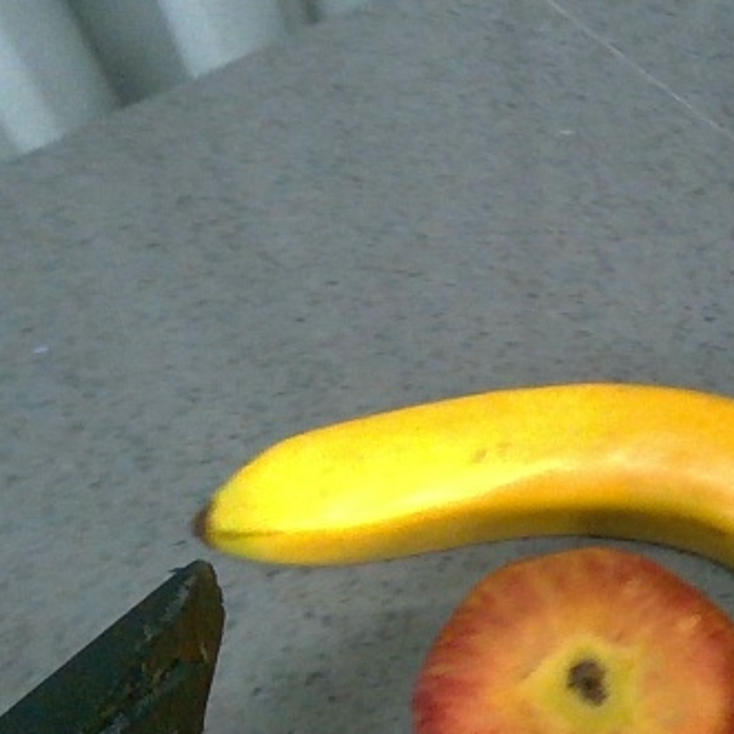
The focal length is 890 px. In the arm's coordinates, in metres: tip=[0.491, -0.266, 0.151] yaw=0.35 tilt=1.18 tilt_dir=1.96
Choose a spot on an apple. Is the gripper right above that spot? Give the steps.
Apple: pixel (588, 721)
Spot straight below the gripper: (571, 732)
Error right in the image ≈ 0.003 m
Error up in the image ≈ 0.002 m
Image right, in the arm's axes = (cos(yaw), sin(yaw)) = (cos(0.35), sin(0.35)) = (0.939, 0.343)
Image up, in the arm's axes = (-sin(yaw), cos(yaw)) = (-0.343, 0.939)
Move = error right × image right + error up × image up = 0.003 × (0.939, 0.343) + 0.002 × (-0.343, 0.939) = (0.002, 0.003) m
Target = tip + move = (0.491, -0.266) + (0.002, 0.003) = (0.493, -0.263) m
Length of the move = √(0.002² + 0.003²) = 0.004 m
Lined up (within 0.02 m)? 0.004 < 0.02, so yes
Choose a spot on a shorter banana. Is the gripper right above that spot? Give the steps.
Shorter banana: pixel (608, 475)
Spot straight below the gripper: (571, 732)
Error right in the image ≈ 0.011 m
Error up in the image ≈ 0.066 m
Image right, in the arm's axes = (cos(yaw), sin(yaw)) = (cos(0.35), sin(0.35)) = (0.939, 0.343)
Image up, in the arm's axes = (-sin(yaw), cos(yaw)) = (-0.343, 0.939)
Move = error right × image right + error up × image up = 0.011 × (0.939, 0.343) + 0.066 × (-0.343, 0.939) = (-0.012, 0.066) m
Target = tip + move = (0.491, -0.266) + (-0.012, 0.066) = (0.479, -0.200) m
Length of the move = √((-0.012)² + 0.066²) = 0.067 m
Lined up (within 0.02 m)? 0.067 ≥ 0.02, so no
